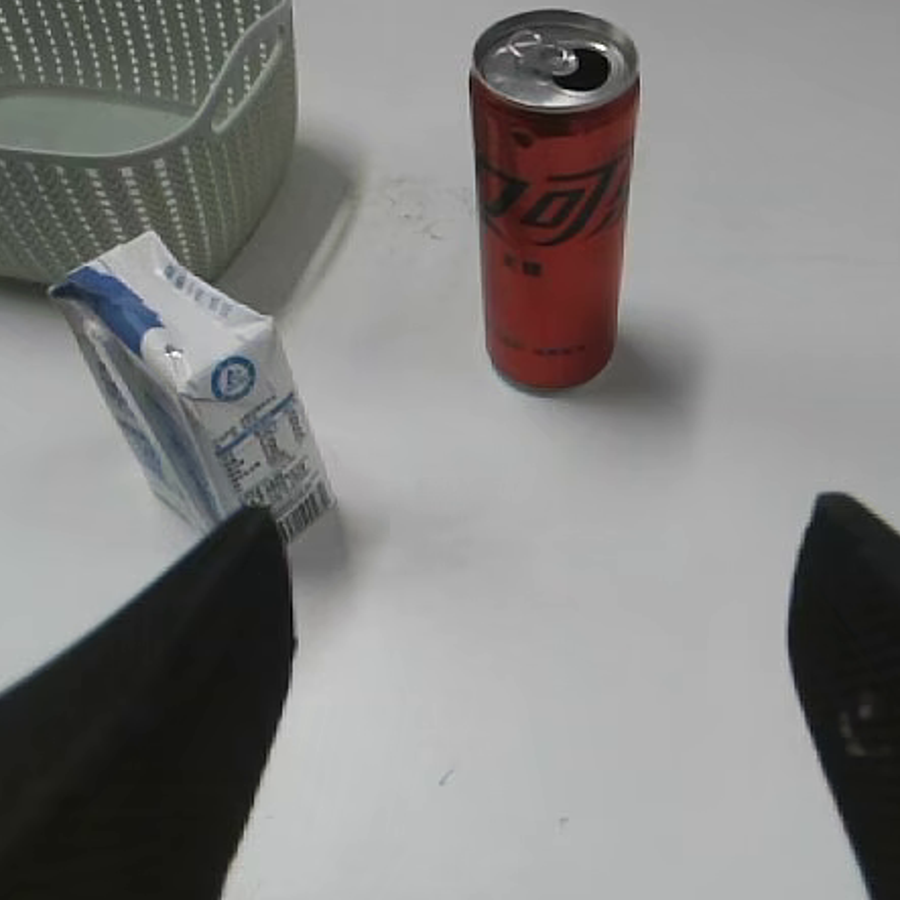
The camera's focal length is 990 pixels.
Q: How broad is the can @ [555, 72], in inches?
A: Around 2.0 inches, I'd say.
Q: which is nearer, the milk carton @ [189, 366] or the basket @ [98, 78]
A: The milk carton is closer to the camera.
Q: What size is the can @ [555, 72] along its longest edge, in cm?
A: Roughly 14.5 centimetres at its longest.
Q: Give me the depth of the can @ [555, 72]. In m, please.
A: Roughly 0.315 metres.
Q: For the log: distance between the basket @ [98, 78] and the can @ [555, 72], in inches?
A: Straight line: 12.2 inches.
